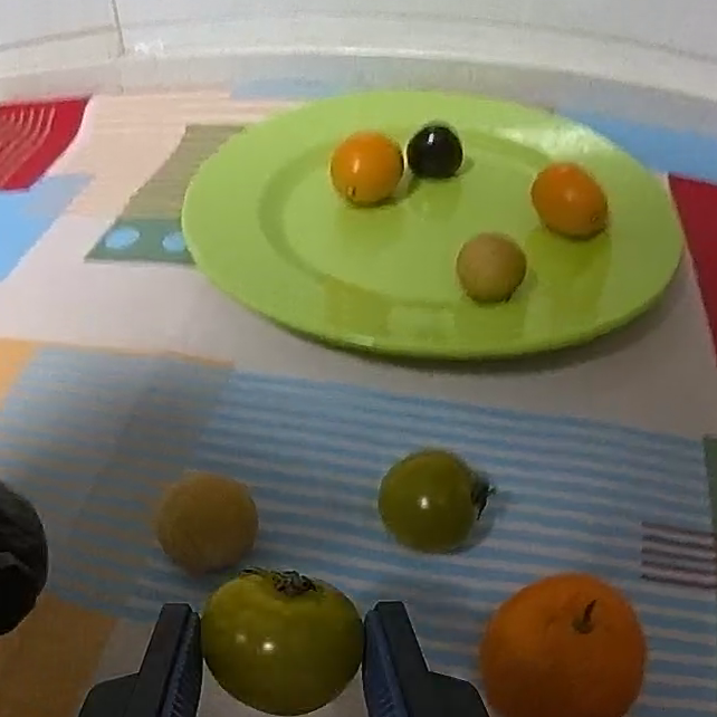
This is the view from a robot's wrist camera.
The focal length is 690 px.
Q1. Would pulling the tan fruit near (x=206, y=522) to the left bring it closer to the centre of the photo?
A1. no

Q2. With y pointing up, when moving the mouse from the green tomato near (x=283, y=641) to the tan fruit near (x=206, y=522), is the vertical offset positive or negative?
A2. positive

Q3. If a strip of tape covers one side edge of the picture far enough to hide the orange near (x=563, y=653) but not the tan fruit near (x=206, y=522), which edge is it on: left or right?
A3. right

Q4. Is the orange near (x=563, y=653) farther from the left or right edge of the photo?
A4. left

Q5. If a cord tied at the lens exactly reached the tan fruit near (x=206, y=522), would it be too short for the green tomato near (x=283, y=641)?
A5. no

